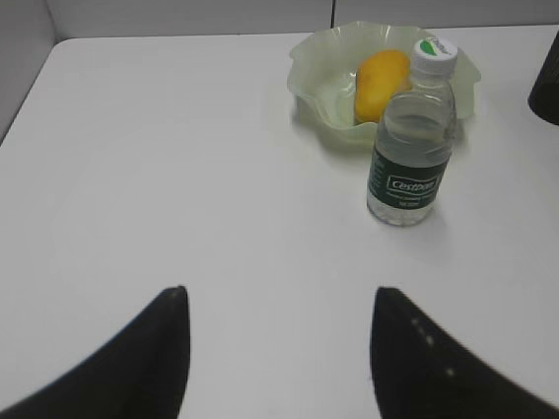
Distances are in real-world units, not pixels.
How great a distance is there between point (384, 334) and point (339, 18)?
0.654 metres

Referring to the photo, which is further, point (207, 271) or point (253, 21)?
point (253, 21)

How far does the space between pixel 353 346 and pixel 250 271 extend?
106 millimetres

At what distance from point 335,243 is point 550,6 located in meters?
0.522

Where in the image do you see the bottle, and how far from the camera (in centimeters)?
(412, 142), 38.8 centimeters

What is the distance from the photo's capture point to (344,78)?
1.993 feet

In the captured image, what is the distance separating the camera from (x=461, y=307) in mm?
403

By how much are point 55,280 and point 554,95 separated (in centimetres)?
54.2

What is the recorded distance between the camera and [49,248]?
440 mm

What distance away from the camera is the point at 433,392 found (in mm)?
81

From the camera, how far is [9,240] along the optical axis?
44.6 centimetres

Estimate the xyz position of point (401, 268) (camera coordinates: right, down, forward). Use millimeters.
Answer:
(106, 51, 427)

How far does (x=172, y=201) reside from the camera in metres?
0.478

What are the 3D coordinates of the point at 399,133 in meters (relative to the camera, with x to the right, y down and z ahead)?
(0.096, -0.061, 0.388)

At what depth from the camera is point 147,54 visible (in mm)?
658

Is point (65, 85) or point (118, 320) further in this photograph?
point (65, 85)

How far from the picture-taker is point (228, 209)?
1.547ft
